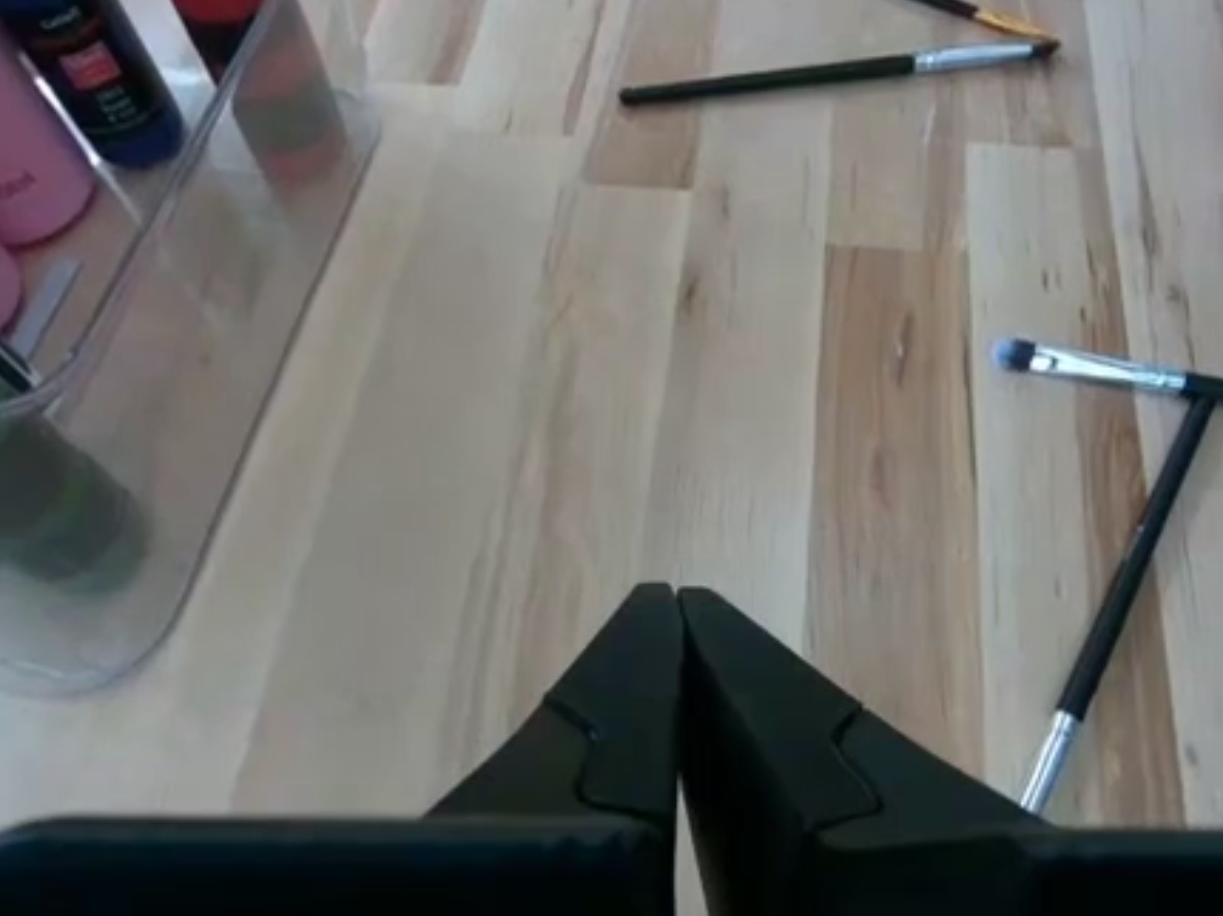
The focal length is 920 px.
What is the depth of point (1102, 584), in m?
0.233
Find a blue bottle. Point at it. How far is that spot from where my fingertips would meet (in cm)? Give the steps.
Where the fingertips would meet: at (677, 646), depth ≈ 11.0 cm
Blue bottle: at (58, 9), depth ≈ 27.2 cm
Forward = object depth − fingertip depth = 27.2 − 11.0 = 16.2 cm
Right of the fingertips ≈ -16.9 cm
Down from the fingertips ≈ -16.1 cm
Distance = √(forward² + right² + down²) = √(16.2² + (-16.9)² + (-16.1)²) = 28.4 cm
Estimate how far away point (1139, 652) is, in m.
0.225
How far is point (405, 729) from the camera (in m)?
0.229
